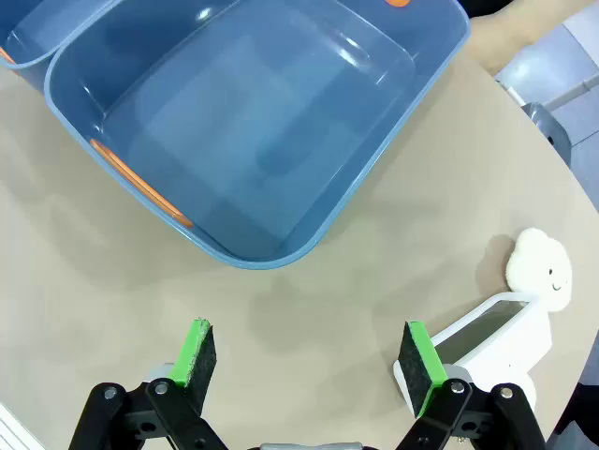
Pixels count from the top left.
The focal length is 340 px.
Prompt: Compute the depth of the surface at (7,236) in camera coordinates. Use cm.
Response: That's 21.6 cm.

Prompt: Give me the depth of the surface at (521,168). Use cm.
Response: Somewhere near 31.2 cm.

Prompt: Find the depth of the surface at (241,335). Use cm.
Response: Around 24.1 cm.

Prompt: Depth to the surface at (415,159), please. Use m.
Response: Looks like 0.286 m.

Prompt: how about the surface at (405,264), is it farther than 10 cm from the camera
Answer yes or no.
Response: Yes

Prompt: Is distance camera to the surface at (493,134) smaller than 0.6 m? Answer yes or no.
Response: Yes

